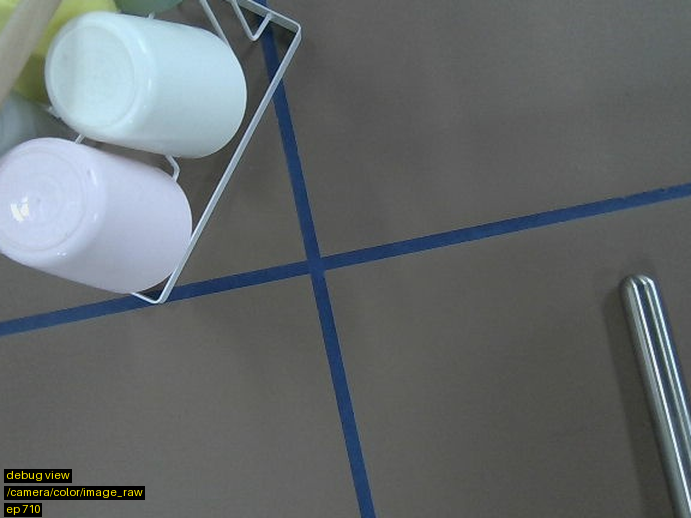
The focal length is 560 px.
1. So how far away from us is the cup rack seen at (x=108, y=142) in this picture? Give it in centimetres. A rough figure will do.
Approximately 26 centimeters
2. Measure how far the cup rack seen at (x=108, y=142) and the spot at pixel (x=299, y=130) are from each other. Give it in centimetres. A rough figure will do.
Approximately 17 centimeters
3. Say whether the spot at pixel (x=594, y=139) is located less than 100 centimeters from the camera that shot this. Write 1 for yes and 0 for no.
1
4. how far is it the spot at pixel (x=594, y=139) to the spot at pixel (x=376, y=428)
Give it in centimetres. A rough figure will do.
Approximately 27 centimeters
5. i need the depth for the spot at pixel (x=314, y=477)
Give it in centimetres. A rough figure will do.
Approximately 38 centimeters
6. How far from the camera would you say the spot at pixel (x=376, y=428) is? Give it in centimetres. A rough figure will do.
Approximately 39 centimeters
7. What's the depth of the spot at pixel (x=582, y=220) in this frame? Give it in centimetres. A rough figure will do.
Approximately 41 centimeters
